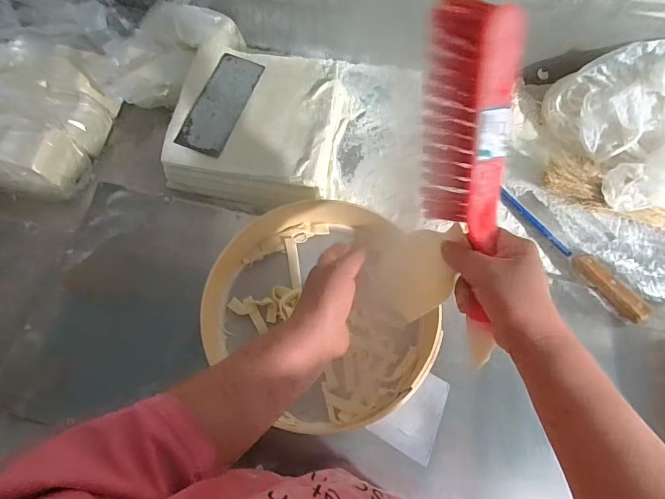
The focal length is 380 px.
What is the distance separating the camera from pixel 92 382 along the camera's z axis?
517 millimetres

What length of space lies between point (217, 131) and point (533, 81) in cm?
60.1

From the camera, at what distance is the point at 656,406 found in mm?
542

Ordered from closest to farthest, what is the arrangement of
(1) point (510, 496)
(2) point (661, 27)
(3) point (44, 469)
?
(3) point (44, 469)
(1) point (510, 496)
(2) point (661, 27)

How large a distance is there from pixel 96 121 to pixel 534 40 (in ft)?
2.464

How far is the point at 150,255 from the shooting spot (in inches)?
22.47

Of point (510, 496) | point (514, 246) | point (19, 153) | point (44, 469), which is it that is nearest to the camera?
point (44, 469)

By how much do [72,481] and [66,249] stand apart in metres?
0.428

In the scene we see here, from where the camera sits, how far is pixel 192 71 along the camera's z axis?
63.8 centimetres

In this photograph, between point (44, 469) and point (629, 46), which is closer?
point (44, 469)

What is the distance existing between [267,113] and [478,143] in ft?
1.338

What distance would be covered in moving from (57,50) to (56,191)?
0.240 m

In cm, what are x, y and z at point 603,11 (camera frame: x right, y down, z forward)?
(42.3, -37.1, 60.1)

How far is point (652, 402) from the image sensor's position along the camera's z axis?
543 mm

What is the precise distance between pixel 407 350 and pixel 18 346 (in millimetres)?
517

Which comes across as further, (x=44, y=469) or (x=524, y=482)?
(x=524, y=482)

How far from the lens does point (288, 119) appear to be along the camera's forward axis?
617 mm

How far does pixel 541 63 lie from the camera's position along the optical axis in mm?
695

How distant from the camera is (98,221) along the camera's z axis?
587 millimetres

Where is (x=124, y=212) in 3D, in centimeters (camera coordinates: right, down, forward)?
(-32.4, -5.8, 59.9)

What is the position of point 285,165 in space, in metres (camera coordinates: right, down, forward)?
(-0.072, -0.128, 0.586)

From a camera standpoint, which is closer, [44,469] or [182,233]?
[44,469]

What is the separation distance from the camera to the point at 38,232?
0.598 m
